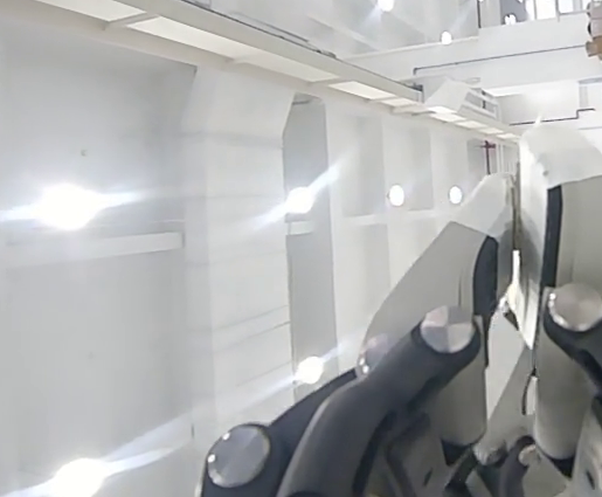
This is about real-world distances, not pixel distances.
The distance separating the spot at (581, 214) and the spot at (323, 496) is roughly 0.07 m.
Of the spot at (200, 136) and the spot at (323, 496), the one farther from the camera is the spot at (200, 136).
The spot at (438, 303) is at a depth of 0.10 m.
